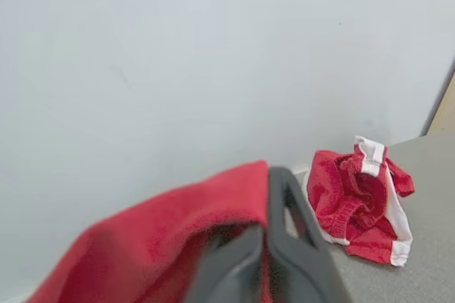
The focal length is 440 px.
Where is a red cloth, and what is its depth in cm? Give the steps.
Pixel: (355, 210)
Endpoints: (353, 254), (363, 152)
Size in pixels = sqrt((363 - 353)**2 + (254 - 152)**2) = 102 px
Real size ~ 12.4 cm
Depth = focal length * real size / size in pixels = 440 * 12.4 / 102 = 53.5 cm
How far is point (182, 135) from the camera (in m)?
0.792
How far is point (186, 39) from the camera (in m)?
0.700
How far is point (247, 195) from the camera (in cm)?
9.0
